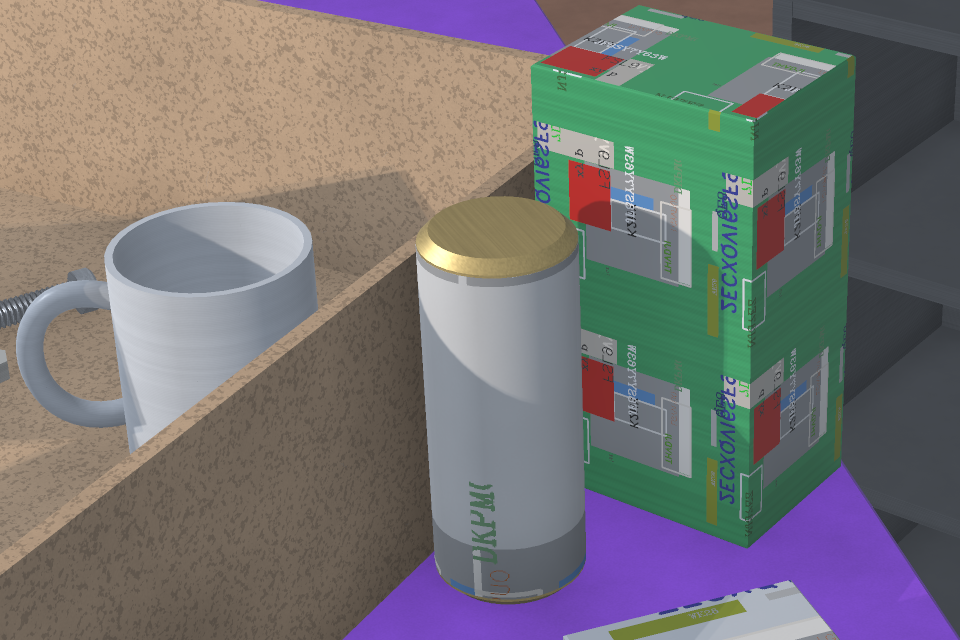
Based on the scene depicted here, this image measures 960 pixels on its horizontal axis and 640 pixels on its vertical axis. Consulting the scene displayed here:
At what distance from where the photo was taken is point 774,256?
0.802 meters

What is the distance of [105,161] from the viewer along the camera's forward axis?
1.083m

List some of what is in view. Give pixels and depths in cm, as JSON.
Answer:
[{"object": "box", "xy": [704, 260], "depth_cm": 80.3}, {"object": "mug", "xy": [179, 327], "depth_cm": 84.5}]

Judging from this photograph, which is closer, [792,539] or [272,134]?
[792,539]

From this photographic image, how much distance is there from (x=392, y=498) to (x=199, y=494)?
117 mm

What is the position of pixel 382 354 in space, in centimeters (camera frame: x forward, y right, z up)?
(79.1, -3.2, -1.1)

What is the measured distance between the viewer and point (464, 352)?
0.774 metres

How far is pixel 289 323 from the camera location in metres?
0.859

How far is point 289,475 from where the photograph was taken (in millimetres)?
757

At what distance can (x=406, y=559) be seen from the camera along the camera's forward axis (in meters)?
0.837

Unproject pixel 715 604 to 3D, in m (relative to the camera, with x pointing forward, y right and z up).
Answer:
(0.773, 0.076, -0.092)

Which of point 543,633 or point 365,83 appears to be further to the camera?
point 365,83

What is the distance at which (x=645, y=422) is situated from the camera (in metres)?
0.851

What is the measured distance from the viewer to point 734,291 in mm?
800

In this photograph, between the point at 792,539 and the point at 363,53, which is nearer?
the point at 792,539

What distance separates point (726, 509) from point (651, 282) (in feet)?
0.286

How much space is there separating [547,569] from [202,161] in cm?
31.7
